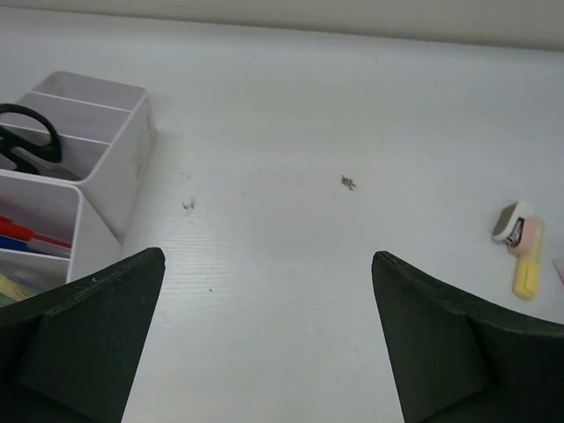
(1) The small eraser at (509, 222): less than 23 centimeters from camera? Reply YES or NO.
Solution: NO
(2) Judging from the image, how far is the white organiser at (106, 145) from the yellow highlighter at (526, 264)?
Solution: 49.0 centimeters
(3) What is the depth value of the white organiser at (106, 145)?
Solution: 27.8 centimeters
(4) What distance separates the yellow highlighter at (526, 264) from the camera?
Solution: 42.8 centimeters
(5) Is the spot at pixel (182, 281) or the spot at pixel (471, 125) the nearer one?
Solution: the spot at pixel (182, 281)
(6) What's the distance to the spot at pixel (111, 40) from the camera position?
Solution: 45.0 centimeters
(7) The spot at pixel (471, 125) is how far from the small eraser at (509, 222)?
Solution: 16.6 centimeters
